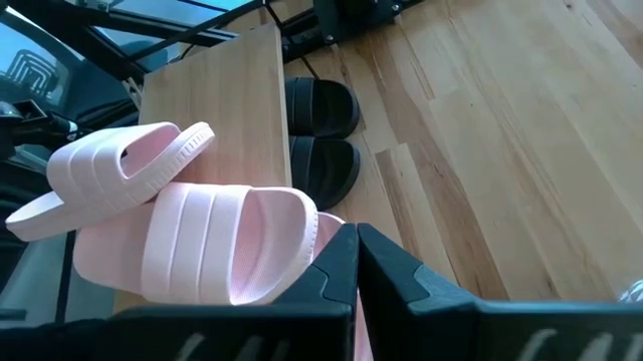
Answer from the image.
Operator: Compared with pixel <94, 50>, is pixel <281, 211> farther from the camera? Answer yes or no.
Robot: No.
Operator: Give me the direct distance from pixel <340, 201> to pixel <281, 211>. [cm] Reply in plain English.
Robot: I'd say 20.4 centimetres.
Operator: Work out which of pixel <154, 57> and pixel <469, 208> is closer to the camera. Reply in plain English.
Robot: Closer: pixel <469, 208>
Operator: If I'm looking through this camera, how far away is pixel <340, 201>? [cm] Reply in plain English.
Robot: It's 43.2 centimetres away.
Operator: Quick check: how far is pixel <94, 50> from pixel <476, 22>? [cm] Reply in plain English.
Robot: Roughly 53.1 centimetres.
